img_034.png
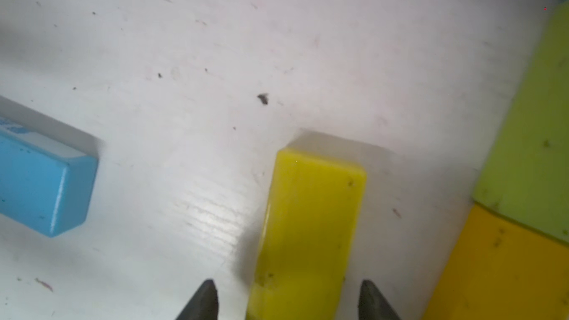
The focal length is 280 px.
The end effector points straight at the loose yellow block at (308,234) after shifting 0.8 cm right and 1.9 cm up.
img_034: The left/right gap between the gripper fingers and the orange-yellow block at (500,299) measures 6.4 cm right.
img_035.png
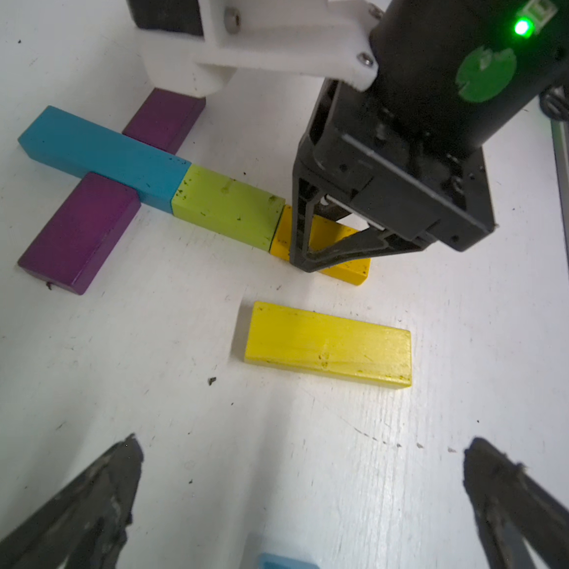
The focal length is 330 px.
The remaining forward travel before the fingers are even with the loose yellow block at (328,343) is 7.9 cm.
